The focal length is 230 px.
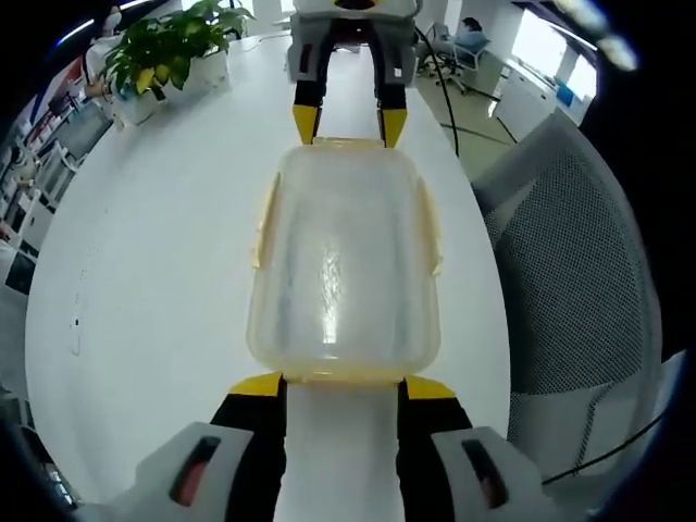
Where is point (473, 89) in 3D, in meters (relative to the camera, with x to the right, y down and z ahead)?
(1.798, -2.505, 2.106)

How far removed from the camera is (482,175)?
0.252m

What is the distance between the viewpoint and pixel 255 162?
0.267 m

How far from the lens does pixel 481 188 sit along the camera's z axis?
0.258m

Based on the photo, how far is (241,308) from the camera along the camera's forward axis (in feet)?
0.639

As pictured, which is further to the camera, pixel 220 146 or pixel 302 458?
pixel 220 146

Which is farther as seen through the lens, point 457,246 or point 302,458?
point 457,246

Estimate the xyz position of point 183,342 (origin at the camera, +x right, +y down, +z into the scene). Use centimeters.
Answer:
(-16.0, 7.2, 17.8)

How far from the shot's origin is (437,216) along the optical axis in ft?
0.786

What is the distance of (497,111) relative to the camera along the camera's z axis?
1.883 metres

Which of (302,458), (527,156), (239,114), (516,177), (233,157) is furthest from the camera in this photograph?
(239,114)

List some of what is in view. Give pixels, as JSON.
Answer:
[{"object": "grey mesh office chair", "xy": [576, 250]}, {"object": "potted plant", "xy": [174, 49]}, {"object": "clear plastic food container", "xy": [343, 261]}, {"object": "white table", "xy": [141, 250]}]

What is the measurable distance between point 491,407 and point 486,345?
0.066 m

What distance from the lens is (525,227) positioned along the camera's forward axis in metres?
0.209

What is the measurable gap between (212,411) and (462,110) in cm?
290.2

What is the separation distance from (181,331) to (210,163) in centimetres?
23.6

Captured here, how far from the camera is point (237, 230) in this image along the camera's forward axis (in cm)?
22.6

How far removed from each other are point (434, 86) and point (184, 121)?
9.902 feet
